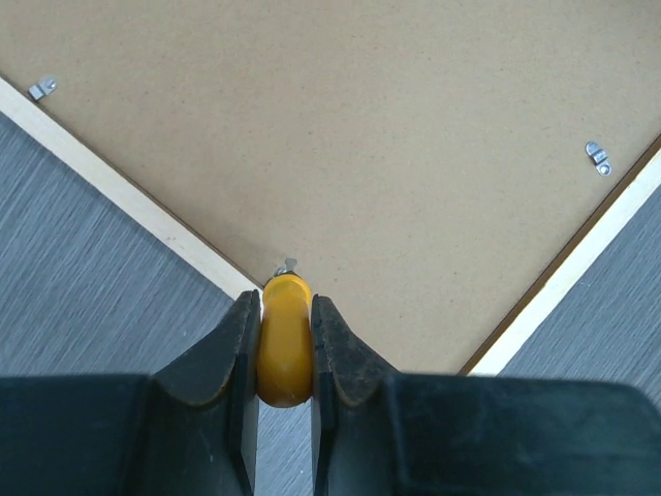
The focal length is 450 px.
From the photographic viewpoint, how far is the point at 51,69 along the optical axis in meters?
0.240

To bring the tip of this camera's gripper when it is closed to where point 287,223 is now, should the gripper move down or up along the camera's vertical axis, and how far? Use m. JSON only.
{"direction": "up", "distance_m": 0.033}

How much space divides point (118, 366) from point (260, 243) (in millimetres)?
119

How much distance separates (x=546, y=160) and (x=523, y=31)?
0.077 meters

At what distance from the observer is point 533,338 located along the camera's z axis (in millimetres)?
299

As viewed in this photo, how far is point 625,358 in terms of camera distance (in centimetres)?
30.7

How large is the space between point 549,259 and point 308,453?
19.3 centimetres

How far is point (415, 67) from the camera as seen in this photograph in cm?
26.7

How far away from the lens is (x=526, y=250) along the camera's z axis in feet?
0.929

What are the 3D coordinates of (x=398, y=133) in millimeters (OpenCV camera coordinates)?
(39, -67, 268)

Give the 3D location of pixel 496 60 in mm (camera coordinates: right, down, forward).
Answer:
(97, -111, 272)

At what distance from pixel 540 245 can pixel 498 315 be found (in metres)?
0.050

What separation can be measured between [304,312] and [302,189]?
5.72 inches

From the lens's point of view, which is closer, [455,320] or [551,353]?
[455,320]

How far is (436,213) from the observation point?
0.274 meters

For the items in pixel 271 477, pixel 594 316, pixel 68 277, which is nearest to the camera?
pixel 68 277

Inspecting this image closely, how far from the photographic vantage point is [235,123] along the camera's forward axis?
0.256m

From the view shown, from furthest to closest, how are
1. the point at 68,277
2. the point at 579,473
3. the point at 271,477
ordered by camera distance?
the point at 271,477 → the point at 68,277 → the point at 579,473

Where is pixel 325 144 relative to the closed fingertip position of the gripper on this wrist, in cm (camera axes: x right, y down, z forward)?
(1.3, -8.0, 11.5)

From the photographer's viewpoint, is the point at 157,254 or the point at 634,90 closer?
the point at 157,254

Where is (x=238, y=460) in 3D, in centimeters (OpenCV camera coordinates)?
(-1.6, 3.6, 7.4)

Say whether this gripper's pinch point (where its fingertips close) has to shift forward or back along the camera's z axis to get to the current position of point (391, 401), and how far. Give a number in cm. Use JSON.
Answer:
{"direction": "back", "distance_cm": 11.2}

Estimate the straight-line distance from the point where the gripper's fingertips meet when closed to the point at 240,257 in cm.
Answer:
12.0

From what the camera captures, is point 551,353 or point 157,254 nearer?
point 157,254

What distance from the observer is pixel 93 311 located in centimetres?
26.2

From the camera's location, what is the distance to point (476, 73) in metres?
0.271

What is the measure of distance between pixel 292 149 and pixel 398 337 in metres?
0.130
